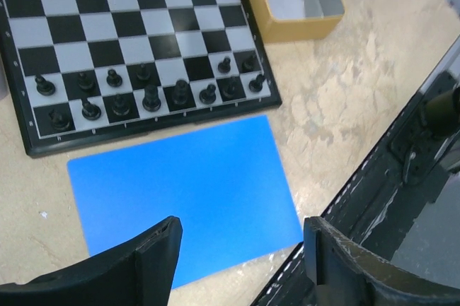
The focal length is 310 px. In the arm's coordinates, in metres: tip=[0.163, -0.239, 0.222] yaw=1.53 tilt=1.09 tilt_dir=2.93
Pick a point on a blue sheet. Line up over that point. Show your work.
Blue sheet: pixel (202, 176)
Where the gripper would land: (196, 235)
Error right in the image ≈ 0.002 m
Error up in the image ≈ 0.065 m
Image right, in the arm's axes = (cos(yaw), sin(yaw)) = (cos(1.53), sin(1.53)) = (0.041, 0.999)
Image up, in the arm's axes = (-sin(yaw), cos(yaw)) = (-0.999, 0.041)
Move = error right × image right + error up × image up = 0.002 × (0.041, 0.999) + 0.065 × (-0.999, 0.041) = (-0.065, 0.005) m
Target = tip + move = (0.163, -0.239) + (-0.065, 0.005) = (0.098, -0.234) m
Distance to move = √((-0.065)² + 0.005²) = 0.065 m
Lined up already (within 0.02 m)? 0.065 ≥ 0.02, so no
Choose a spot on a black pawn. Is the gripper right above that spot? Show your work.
Black pawn: pixel (46, 87)
Where the gripper would land: (196, 235)
Error right in the image ≈ -0.156 m
Error up in the image ≈ 0.138 m
Image right, in the arm's axes = (cos(yaw), sin(yaw)) = (cos(1.53), sin(1.53)) = (0.041, 0.999)
Image up, in the arm's axes = (-sin(yaw), cos(yaw)) = (-0.999, 0.041)
Move = error right × image right + error up × image up = -0.156 × (0.041, 0.999) + 0.138 × (-0.999, 0.041) = (-0.144, -0.150) m
Target = tip + move = (0.163, -0.239) + (-0.144, -0.150) = (0.019, -0.389) m
Distance to move = √((-0.144)² + (-0.150)²) = 0.208 m
Lined up (within 0.02 m)? 0.208 ≥ 0.02, so no
